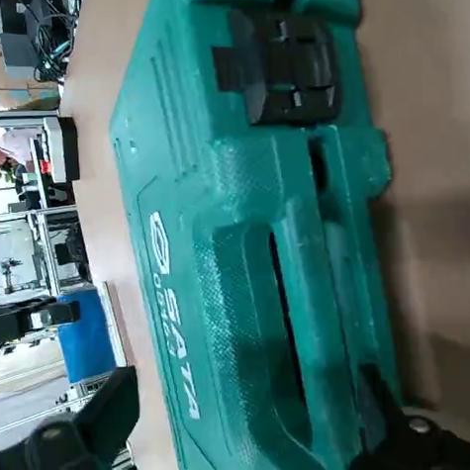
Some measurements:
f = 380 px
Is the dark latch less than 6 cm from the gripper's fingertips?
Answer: No
